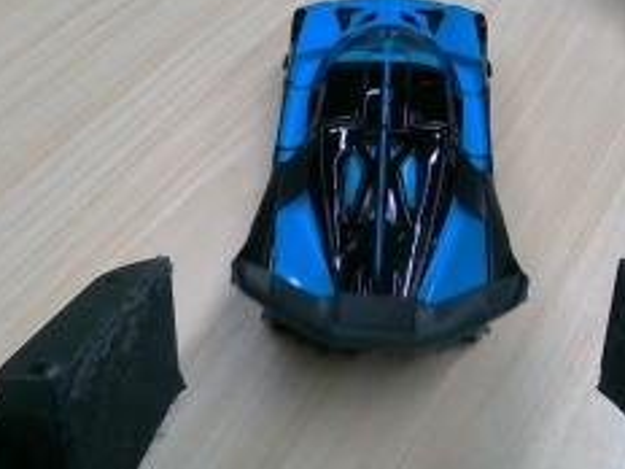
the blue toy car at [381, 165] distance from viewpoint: 15.5 centimetres.
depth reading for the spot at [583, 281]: 16.5 centimetres.
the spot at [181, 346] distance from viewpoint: 16.4 centimetres.
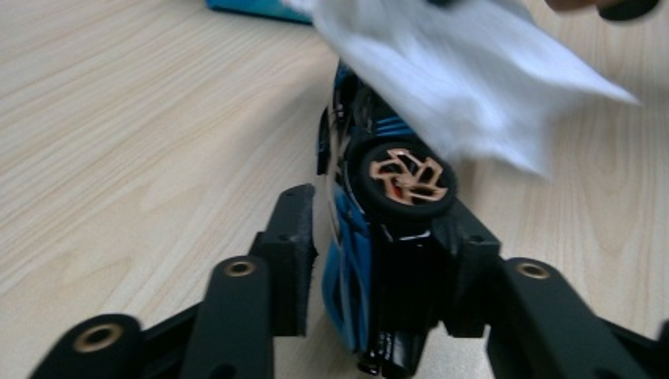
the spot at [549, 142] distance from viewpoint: 18.4 centimetres.
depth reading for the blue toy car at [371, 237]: 7.3 centimetres.
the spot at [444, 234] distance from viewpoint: 7.3 centimetres.
